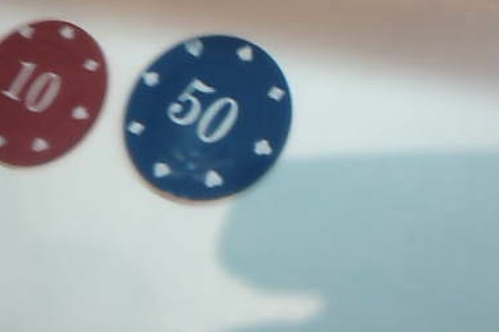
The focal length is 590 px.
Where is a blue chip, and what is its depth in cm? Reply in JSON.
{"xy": [208, 111], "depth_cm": 13.1}
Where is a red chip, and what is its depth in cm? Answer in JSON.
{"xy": [37, 92], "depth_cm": 14.7}
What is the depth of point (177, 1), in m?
0.143
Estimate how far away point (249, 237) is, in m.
0.121
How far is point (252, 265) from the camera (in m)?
0.119
